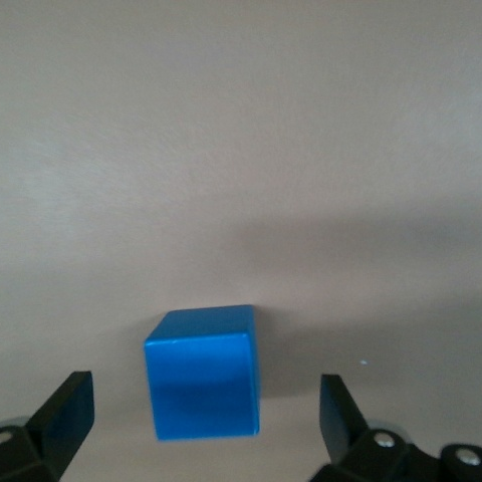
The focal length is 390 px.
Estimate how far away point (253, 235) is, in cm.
21.8
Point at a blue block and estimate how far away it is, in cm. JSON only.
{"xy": [201, 360], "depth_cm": 17.6}
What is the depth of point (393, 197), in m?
0.21
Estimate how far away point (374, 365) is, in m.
0.22
